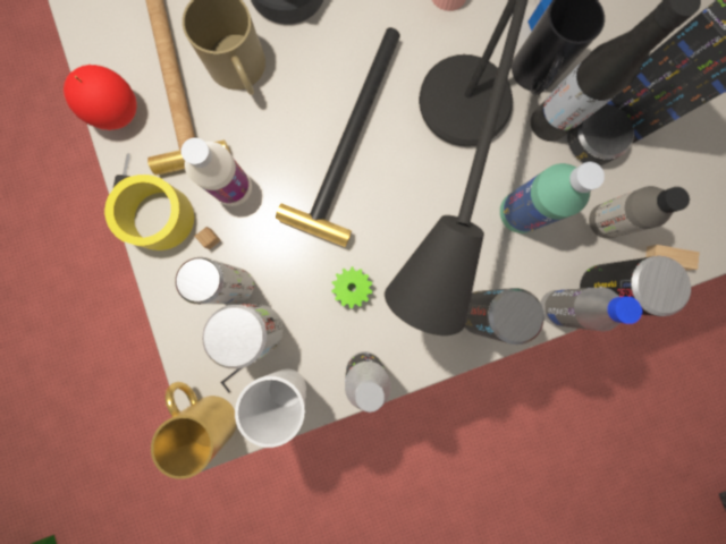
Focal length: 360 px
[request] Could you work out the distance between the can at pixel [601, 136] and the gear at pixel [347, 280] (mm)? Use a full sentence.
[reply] The real-world distance between the can at pixel [601, 136] and the gear at pixel [347, 280] is approximately 428 mm.
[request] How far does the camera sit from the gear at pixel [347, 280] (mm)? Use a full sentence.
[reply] The estimated depth of the gear at pixel [347, 280] from the camera is 511 mm.
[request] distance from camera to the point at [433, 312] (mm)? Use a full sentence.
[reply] From the viewpoint of this photo, the point at [433, 312] is 316 mm away.
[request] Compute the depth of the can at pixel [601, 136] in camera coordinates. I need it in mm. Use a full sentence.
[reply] The range from the camera to the can at pixel [601, 136] is 529 mm.
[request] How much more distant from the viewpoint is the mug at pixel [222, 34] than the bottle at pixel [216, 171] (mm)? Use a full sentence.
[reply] Subtracting the depth of the bottle at pixel [216, 171] from that of the mug at pixel [222, 34] gives 113 mm.
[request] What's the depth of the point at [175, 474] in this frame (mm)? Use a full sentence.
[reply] From the viewpoint of this photo, the point at [175, 474] is 423 mm away.
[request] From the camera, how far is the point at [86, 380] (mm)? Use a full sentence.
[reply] The camera's distance to the point at [86, 380] comes out to 1126 mm.
